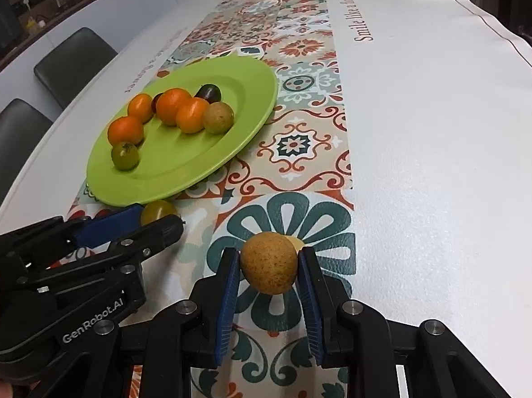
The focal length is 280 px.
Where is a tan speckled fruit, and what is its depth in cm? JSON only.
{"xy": [269, 263], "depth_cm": 11.6}
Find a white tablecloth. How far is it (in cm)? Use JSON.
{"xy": [467, 141], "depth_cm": 17.2}
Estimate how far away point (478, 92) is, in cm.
19.9
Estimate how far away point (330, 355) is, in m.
0.07
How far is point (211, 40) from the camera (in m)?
0.45
